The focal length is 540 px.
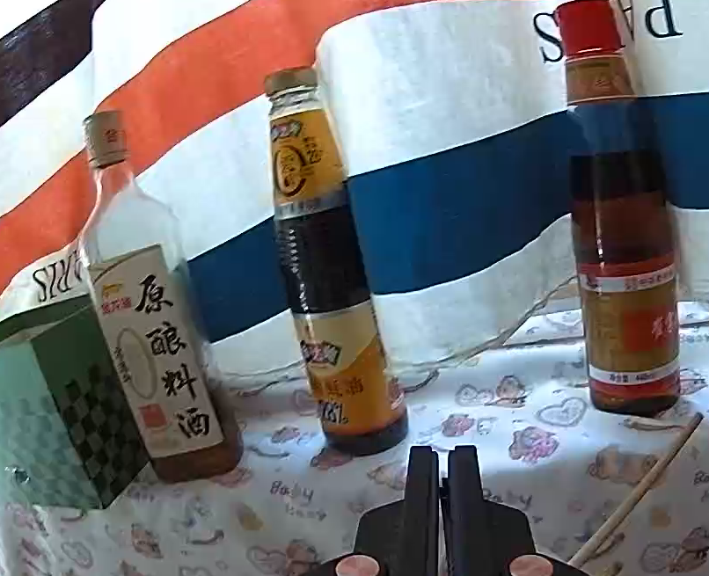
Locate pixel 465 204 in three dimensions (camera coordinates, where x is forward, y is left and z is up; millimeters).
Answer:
(265, -55, 42)

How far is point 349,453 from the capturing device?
343 mm

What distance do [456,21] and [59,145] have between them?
1.097 ft

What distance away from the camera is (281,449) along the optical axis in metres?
0.372

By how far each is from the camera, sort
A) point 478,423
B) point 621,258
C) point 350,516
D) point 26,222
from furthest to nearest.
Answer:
point 26,222
point 478,423
point 350,516
point 621,258

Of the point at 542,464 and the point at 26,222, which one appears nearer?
the point at 542,464

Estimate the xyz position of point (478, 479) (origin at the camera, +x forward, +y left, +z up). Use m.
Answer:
(0.104, -0.025, -0.039)

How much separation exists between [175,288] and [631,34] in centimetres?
31.2

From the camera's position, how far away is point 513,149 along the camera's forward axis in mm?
278

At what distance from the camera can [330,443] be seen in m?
0.351

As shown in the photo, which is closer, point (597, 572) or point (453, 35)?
point (453, 35)

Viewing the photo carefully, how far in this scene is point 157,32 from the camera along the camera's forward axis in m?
0.322

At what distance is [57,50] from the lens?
0.366 metres

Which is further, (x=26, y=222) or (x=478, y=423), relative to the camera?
(x=26, y=222)

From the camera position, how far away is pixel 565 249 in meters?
0.317

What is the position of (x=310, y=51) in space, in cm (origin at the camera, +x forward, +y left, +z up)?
(29.8, 2.9, 13.9)

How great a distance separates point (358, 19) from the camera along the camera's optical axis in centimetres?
23.9

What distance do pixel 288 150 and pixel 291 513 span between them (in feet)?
0.722

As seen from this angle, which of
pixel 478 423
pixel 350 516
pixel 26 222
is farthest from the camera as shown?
pixel 26 222

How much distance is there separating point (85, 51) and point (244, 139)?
0.186 metres

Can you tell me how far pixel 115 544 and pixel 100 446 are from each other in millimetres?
96

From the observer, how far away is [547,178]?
0.300 meters

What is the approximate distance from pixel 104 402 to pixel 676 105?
415 mm
